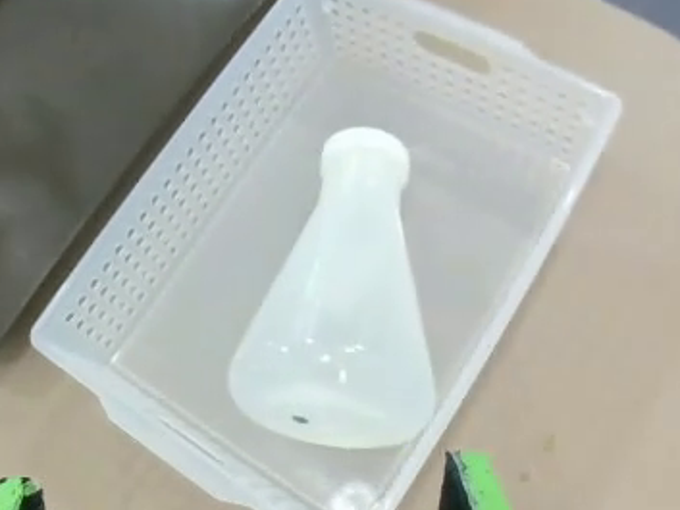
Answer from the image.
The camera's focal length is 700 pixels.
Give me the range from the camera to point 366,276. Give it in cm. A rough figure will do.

36 cm

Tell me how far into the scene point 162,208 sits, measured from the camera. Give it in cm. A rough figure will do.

40 cm

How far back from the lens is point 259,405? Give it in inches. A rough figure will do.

13 in

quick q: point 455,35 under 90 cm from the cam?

yes

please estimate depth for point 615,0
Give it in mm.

1596 mm

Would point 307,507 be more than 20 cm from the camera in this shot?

yes

